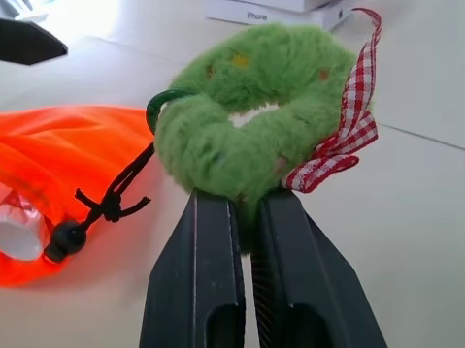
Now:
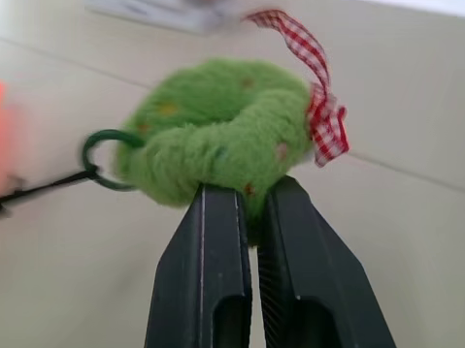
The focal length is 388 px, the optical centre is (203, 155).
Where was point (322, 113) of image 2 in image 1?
on the gripper
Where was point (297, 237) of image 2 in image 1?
on the gripper
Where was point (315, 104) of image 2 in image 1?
on the gripper
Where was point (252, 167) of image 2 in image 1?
moved
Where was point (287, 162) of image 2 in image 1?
on the gripper
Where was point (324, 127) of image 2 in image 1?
on the gripper
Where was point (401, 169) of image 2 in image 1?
out of view
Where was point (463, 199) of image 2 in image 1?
out of view
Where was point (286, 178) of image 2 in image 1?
on the gripper
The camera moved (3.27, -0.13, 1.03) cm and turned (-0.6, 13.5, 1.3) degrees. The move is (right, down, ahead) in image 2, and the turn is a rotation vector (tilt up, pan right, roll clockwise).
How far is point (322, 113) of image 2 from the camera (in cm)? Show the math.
Match in image 1: it moves with the camera, so can't triangulate
Estimated depth ≈ 10.1 cm
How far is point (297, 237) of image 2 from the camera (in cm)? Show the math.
Match in image 1: it moves with the camera, so can't triangulate
Estimated depth ≈ 6.8 cm
